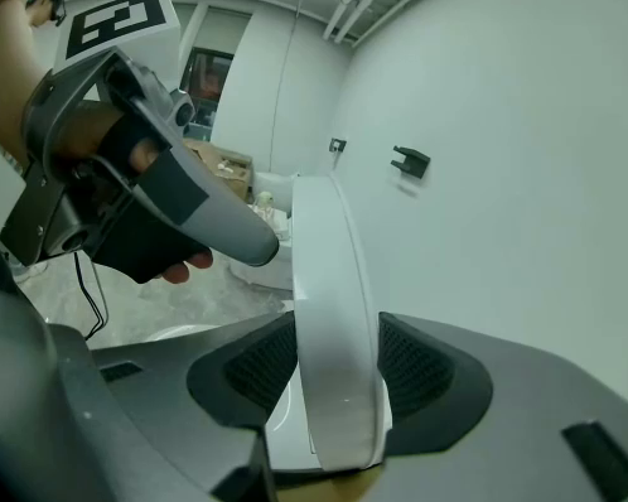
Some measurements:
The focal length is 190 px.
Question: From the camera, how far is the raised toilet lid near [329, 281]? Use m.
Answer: 0.10 metres.

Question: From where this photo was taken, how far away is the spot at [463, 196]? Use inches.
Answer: 20 inches.

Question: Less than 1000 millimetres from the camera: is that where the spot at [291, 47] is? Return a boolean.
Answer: False

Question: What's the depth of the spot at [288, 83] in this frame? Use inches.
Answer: 80 inches.

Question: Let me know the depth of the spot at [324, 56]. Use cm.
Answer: 185 centimetres.

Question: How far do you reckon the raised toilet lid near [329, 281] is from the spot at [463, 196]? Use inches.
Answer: 26 inches.

